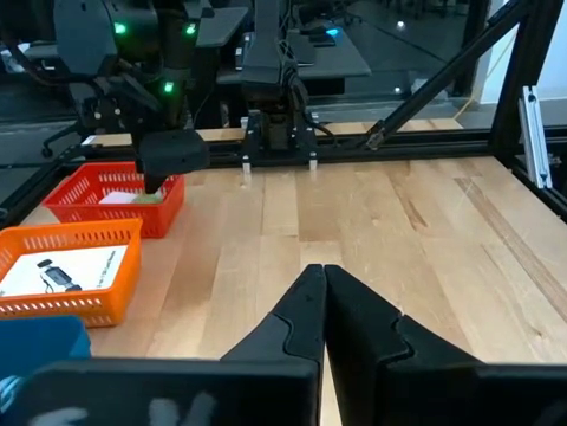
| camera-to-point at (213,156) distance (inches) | 25.0 |
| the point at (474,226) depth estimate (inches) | 18.5 |
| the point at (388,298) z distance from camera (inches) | 14.9 |
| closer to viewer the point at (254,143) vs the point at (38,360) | point at (38,360) |
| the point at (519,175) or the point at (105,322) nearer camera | point at (105,322) |
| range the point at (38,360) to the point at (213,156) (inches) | 15.8 |
